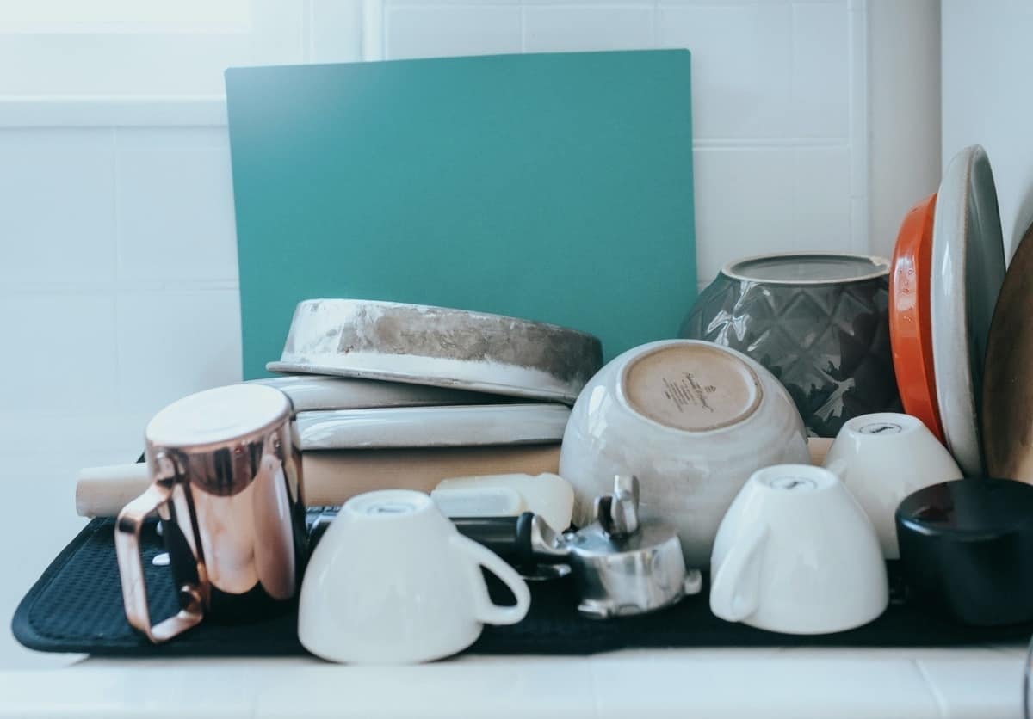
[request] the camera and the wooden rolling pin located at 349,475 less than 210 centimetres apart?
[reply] Yep.
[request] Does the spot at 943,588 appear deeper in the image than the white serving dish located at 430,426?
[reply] Nope.
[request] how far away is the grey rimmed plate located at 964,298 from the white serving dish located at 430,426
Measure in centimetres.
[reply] 34.1
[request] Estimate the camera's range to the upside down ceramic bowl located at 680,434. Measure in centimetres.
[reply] 92.5
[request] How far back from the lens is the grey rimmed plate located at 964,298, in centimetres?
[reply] 94.1
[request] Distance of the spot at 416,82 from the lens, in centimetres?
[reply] 128.3
